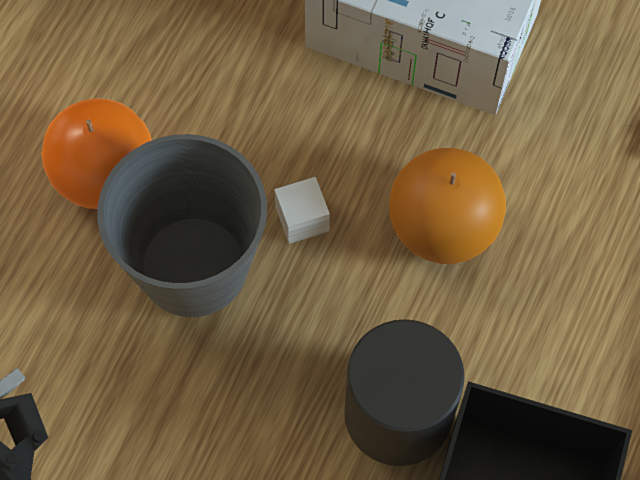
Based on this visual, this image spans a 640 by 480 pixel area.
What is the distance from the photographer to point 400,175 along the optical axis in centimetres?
79.7

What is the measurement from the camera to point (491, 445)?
0.779 meters

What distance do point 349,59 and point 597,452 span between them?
274 mm

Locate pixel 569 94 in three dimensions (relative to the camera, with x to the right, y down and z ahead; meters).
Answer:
(0.147, -0.086, 0.866)

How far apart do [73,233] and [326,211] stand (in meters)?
0.145

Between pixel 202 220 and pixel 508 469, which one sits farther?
pixel 202 220

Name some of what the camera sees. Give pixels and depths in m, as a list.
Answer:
- block (302, 210): 0.809 m

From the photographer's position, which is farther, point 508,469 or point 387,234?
point 387,234

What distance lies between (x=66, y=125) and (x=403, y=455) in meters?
0.253

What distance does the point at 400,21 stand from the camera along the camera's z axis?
0.811m

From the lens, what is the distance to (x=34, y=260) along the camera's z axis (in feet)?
2.700

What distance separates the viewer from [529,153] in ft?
2.792

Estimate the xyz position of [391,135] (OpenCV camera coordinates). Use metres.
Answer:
(0.042, -0.061, 0.855)

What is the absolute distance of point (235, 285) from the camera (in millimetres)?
779

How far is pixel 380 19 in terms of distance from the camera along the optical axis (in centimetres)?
81.6

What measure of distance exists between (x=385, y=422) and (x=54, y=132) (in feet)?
0.803

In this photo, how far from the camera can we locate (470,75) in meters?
0.831
